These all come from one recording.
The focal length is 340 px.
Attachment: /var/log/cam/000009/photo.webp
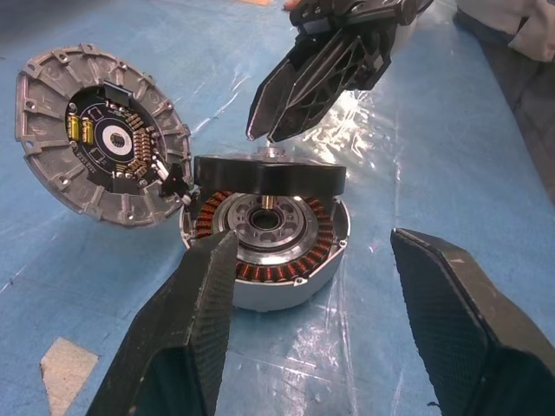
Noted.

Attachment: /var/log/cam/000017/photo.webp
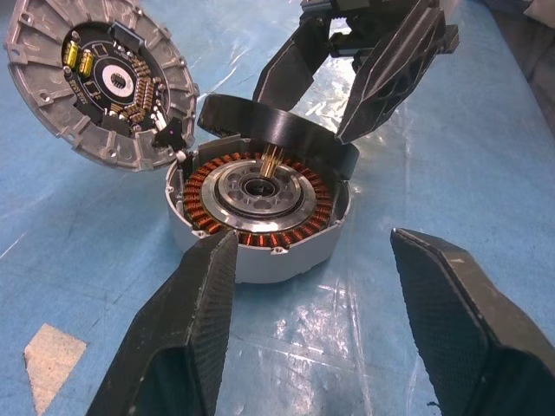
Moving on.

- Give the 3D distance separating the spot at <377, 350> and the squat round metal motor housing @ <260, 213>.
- 8.0 cm
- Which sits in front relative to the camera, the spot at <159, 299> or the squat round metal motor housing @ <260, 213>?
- The spot at <159, 299>
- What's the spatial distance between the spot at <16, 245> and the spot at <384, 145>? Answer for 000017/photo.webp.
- 24.3 cm
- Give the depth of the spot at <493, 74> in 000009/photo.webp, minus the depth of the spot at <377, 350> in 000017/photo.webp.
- 27.9 cm
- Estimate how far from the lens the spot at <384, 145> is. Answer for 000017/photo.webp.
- 26.2 cm
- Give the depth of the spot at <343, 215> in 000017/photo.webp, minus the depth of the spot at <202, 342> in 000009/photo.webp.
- 9.9 cm
